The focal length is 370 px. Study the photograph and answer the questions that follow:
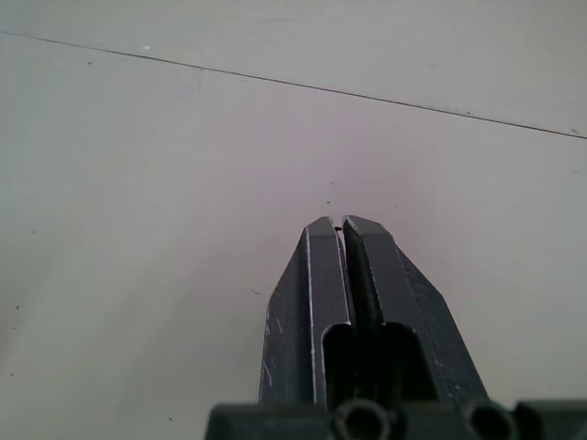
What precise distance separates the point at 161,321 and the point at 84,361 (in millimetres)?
26

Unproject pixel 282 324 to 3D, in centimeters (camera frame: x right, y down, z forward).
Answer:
(-0.2, 1.8, 6.1)

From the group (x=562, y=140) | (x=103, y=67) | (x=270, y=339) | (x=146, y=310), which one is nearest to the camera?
(x=270, y=339)

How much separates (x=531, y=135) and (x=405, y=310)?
127mm

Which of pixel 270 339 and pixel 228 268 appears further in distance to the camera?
pixel 228 268

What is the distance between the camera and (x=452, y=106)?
164 millimetres

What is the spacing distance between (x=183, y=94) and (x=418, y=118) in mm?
120

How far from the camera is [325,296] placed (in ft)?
0.209

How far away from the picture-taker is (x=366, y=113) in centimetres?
16.7

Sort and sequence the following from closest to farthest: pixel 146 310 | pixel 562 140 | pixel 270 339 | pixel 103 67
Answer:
pixel 270 339 → pixel 146 310 → pixel 562 140 → pixel 103 67

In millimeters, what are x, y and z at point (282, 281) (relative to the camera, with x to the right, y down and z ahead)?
(-2, 12, 70)

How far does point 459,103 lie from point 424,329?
138 mm

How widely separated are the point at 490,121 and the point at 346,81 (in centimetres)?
7.0

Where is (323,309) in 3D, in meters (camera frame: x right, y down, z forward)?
(0.005, 0.015, 0.062)

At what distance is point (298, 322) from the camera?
6.1 cm

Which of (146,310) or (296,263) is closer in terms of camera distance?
(296,263)

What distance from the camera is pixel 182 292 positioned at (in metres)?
0.122

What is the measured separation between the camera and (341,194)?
138 mm

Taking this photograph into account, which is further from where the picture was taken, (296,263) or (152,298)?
(152,298)

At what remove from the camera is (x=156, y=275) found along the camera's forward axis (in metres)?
0.128

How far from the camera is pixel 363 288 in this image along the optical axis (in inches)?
2.74

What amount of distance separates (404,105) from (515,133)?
0.047 meters

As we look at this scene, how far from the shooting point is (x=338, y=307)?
62 millimetres
